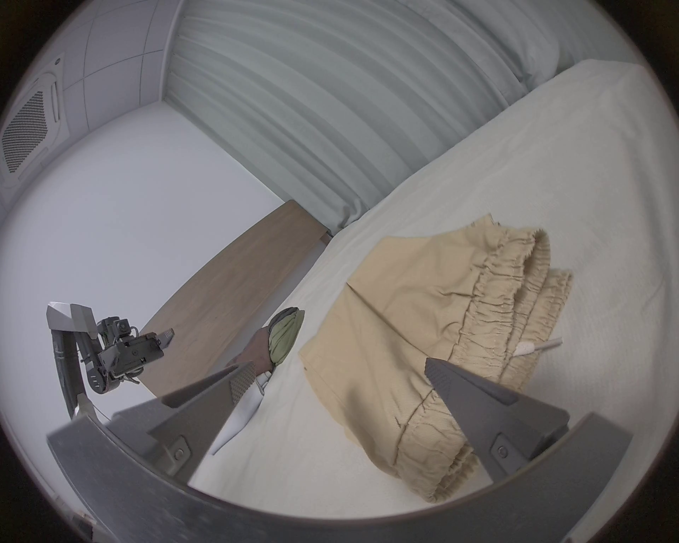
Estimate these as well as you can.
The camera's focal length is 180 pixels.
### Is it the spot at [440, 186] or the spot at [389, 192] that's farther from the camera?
I'd go with the spot at [389, 192].

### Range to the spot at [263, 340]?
The spot at [263, 340] sits about 48.1 centimetres away.

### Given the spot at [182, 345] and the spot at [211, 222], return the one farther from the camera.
The spot at [211, 222] is further.

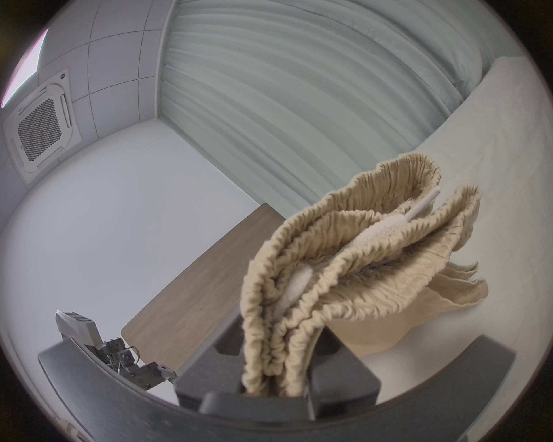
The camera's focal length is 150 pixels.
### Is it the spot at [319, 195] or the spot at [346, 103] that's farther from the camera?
I'd go with the spot at [319, 195].

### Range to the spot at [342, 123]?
The spot at [342, 123] sits about 70.1 centimetres away.

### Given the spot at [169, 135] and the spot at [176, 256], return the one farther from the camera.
The spot at [169, 135] is further.

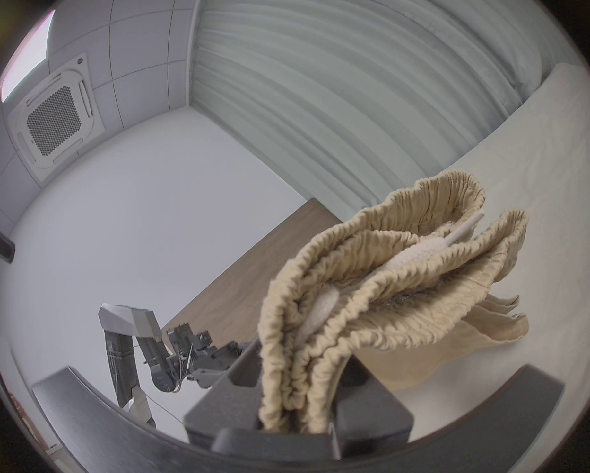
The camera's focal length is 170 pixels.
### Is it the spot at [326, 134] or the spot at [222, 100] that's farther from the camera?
I'd go with the spot at [222, 100].

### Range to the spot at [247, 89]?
The spot at [247, 89] sits about 109.6 centimetres away.

